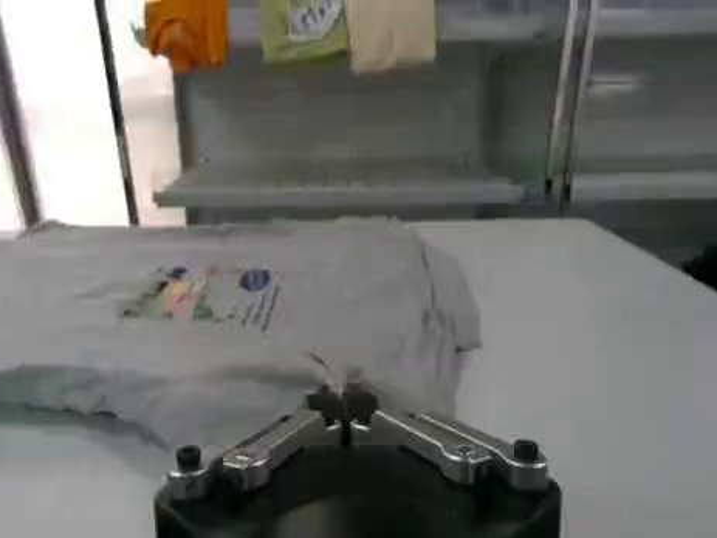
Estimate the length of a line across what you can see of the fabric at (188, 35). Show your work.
True size ~ 17.9 cm
Edge pixels: (146, 35), (226, 35)
Apparent size = 226 - 146 = 80 px
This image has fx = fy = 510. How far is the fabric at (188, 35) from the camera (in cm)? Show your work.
Depth = focal length * true size / apparent size = 510 * 17.9 / 80 = 114.1 cm
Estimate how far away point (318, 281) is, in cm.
50.0
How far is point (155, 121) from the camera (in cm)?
172.5
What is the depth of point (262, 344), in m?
0.375
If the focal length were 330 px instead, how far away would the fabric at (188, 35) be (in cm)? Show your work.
Depth = focal length * true size / apparent size = 330 * 17.9 / 80 = 73.8 cm
